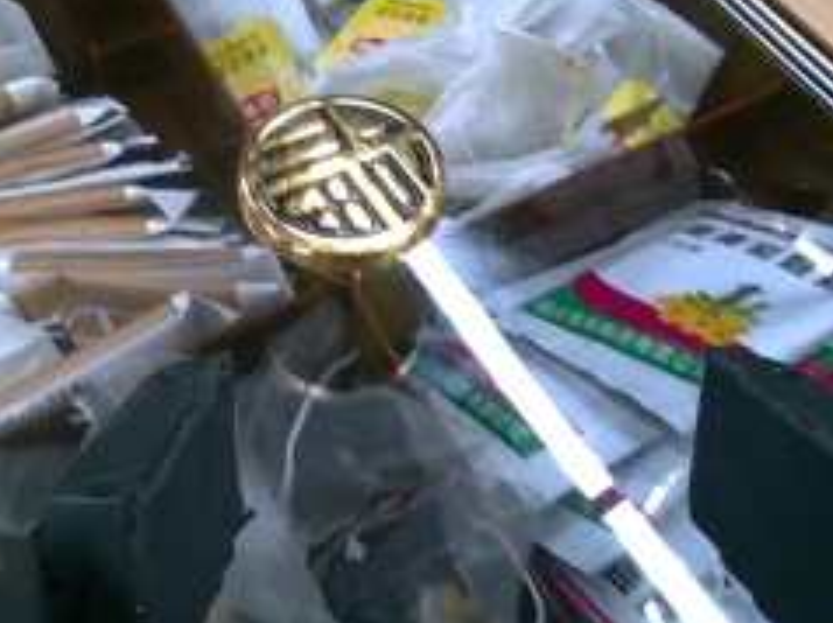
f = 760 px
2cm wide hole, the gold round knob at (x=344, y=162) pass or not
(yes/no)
No.
